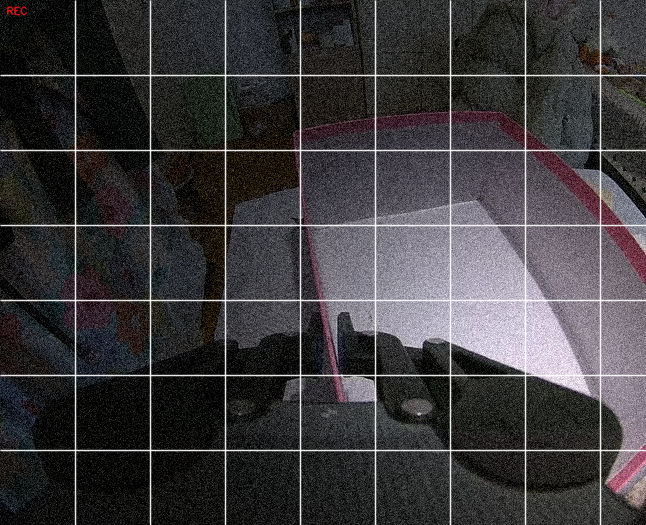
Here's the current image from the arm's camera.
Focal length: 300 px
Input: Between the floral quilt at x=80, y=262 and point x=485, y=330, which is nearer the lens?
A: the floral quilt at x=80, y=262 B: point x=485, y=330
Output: B
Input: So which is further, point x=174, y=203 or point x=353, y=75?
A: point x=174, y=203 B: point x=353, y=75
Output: B
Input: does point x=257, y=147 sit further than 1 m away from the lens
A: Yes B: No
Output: A
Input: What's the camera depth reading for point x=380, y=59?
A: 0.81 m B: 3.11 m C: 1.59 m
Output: C
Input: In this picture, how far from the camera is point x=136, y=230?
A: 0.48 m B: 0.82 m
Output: B
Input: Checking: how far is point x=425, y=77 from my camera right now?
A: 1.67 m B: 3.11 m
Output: A
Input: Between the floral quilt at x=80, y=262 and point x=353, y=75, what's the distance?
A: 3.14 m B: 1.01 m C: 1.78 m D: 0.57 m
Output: C
